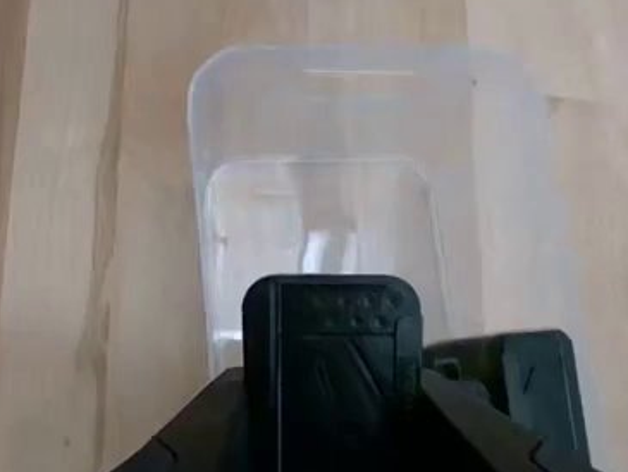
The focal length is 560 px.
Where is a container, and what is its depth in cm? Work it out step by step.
Location: (372, 169)
Edges: (198, 211), (565, 211)
Apparent size = 565 - 198 = 367 px
True size ≈ 20.1 cm
Depth = focal length · true size / apparent size = 560 · 20.1 / 367 = 30.7 cm
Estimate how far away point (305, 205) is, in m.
0.280
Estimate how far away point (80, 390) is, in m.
0.246
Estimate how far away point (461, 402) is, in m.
0.086
